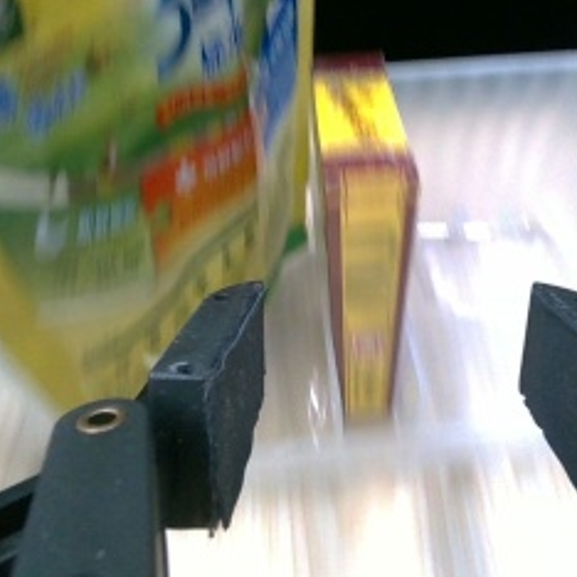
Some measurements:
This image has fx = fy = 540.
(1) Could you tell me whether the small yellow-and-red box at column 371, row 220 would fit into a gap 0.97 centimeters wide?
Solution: No
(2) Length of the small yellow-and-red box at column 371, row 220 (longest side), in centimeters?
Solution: 12.7 centimeters
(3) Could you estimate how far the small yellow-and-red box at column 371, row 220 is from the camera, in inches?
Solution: 5.5 inches
